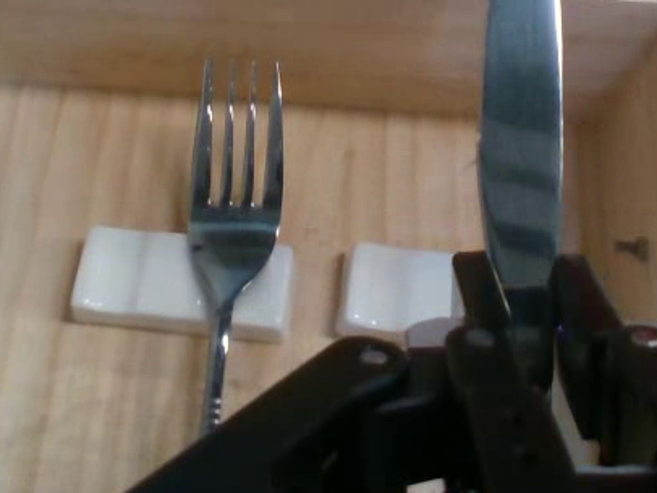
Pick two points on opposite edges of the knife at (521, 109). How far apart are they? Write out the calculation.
Real span ~ 1.5 cm
Edges: (481, 109), (562, 109)
Span in the image = 562 - 481 = 81 px
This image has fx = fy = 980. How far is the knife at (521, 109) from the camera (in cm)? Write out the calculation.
Distance = focal length * real span / span in the image = 980 * 1.5 / 81 = 18.1 cm
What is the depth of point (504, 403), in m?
0.118
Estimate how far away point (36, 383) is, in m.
0.344
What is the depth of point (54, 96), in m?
0.392
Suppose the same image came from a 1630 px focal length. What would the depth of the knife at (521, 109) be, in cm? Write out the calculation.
Distance = focal length * real span / span in the image = 1630 * 1.5 / 81 = 30.2 cm
